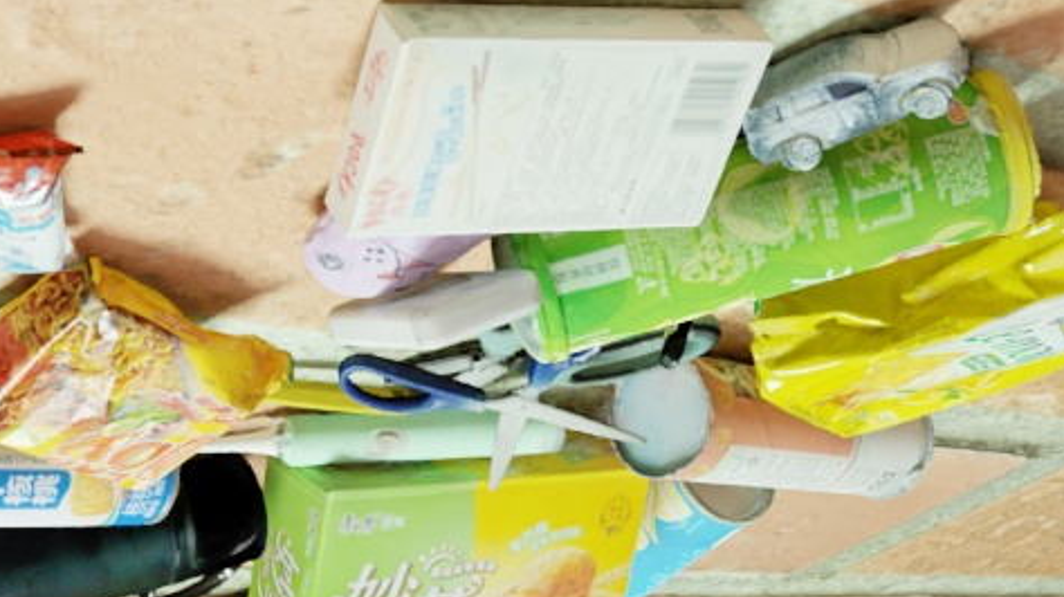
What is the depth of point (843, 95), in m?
0.79
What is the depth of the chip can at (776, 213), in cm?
86.4
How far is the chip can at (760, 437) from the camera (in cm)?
114.9
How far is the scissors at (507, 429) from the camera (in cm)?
98.8
